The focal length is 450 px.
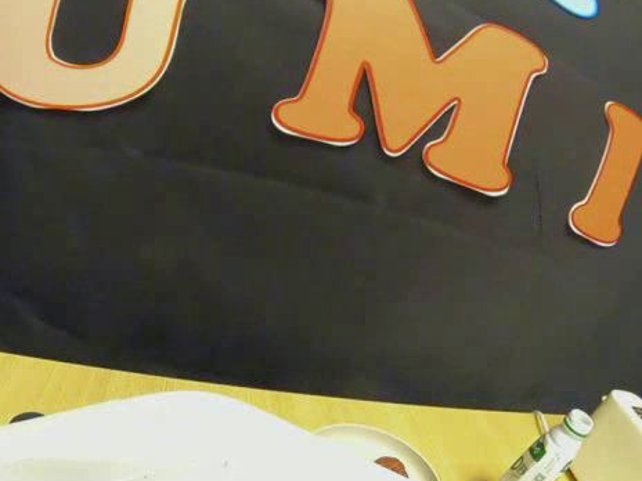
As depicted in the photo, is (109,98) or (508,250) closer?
(109,98)

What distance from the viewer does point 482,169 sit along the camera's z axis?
62.8 centimetres

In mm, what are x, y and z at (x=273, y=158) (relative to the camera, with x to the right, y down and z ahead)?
(-57, -124, 578)

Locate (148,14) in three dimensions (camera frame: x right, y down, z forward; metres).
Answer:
(-0.189, -0.355, 0.486)

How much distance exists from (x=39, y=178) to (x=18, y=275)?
0.19 metres

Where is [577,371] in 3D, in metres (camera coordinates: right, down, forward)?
(0.582, 0.264, 0.816)

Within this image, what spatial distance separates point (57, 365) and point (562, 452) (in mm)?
674

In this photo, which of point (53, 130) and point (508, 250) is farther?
point (508, 250)

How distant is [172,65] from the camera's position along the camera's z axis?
0.52m

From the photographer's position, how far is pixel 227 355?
0.67 metres

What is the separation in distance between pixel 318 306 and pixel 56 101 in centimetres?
51.0

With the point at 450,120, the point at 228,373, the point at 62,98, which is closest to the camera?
the point at 62,98

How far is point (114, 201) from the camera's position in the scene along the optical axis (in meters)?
0.56

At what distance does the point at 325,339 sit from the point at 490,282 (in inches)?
11.66

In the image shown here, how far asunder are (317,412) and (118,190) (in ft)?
1.50

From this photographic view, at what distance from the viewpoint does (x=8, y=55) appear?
1.543 feet

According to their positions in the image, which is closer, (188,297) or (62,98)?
(62,98)

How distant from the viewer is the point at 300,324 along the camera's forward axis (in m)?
0.67

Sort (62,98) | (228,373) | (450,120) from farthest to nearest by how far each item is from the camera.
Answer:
1. (228,373)
2. (450,120)
3. (62,98)

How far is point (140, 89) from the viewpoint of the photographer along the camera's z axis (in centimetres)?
52.0

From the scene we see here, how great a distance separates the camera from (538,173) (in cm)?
64.8

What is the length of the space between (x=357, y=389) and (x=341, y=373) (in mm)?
52

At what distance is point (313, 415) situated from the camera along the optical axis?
23.01 inches
